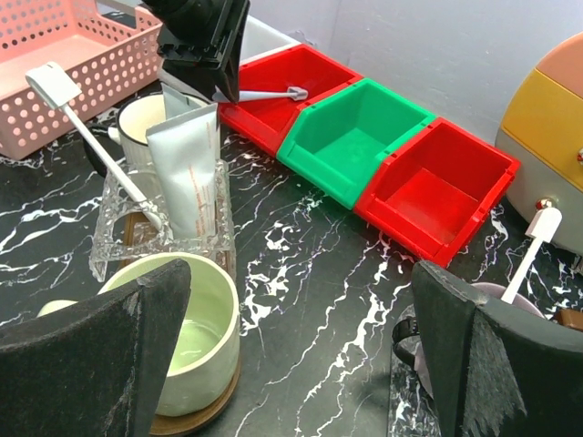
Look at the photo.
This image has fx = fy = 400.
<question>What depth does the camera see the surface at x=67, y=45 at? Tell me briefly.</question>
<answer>It's roughly 659 mm from the lens.</answer>
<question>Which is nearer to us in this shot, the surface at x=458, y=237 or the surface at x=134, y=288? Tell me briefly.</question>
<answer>I'd say the surface at x=134, y=288.</answer>
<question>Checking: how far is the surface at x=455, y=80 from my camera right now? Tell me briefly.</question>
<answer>Maybe 614 mm.</answer>
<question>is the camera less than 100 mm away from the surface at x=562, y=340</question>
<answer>Yep.</answer>
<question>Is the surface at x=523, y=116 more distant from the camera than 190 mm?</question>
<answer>Yep.</answer>
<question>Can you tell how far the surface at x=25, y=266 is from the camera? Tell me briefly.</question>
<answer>I'd estimate 390 mm.</answer>
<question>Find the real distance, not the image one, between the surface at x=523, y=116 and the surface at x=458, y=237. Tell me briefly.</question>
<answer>About 180 mm, straight-line.</answer>
